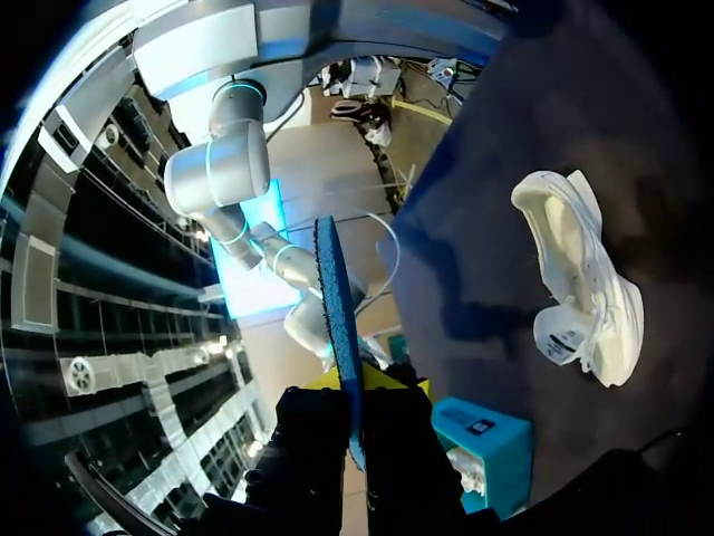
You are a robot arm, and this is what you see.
> In the actual world, the spot at <220, 132> is how far from the insole at <333, 302>?
Somewhere around 16.2 in.
> Who's farther from the camera here, the insole at <333, 302> or the spot at <220, 132>?
The spot at <220, 132> is farther.
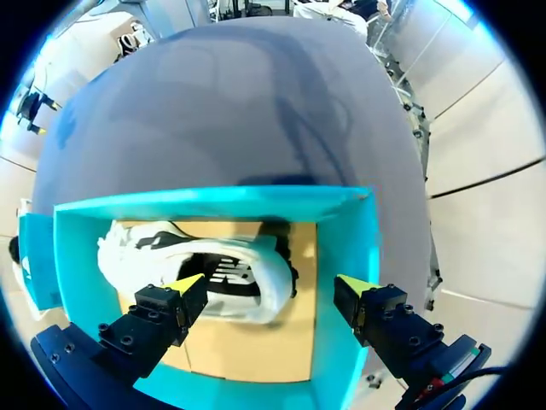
> In the actual world, the white shoe at <214, 269> is how far from the spot at <158, 114>?
Somewhere around 12.3 in.
> Who's farther from the camera here, the white shoe at <214, 269> or the spot at <416, 174>?
The spot at <416, 174> is farther.
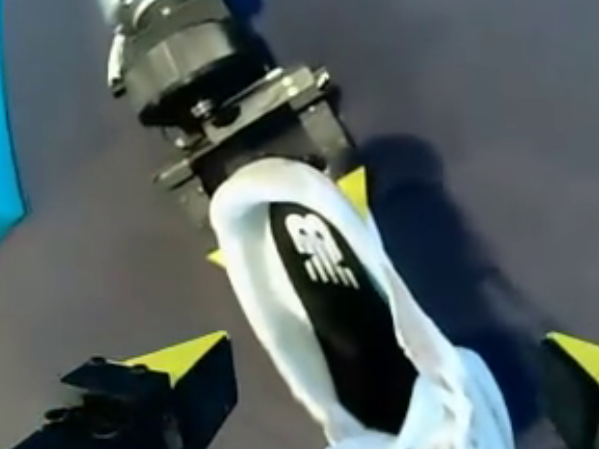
> In the actual world, the spot at <350, 173> is how far from the dark insole at <327, 279>?
Somewhere around 2.8 in.
> Who's farther from the camera here, the spot at <63, 80> or the spot at <350, 173>?
The spot at <63, 80> is farther.
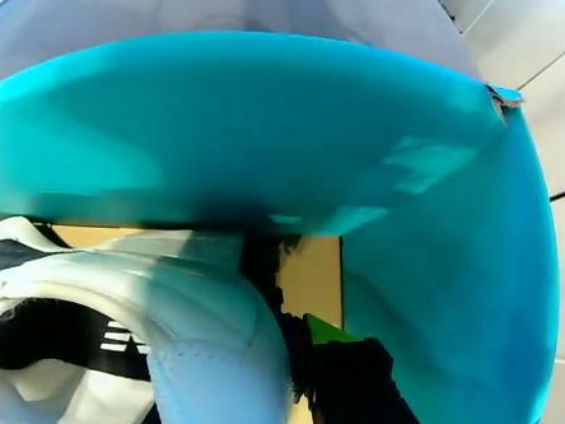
> In the actual world, the box wall at <258, 131> is how far from the spot at <398, 14>?
Somewhere around 13.9 in.
> Who's farther from the camera here, the box wall at <258, 131> or the spot at <284, 307>?
The spot at <284, 307> is farther.
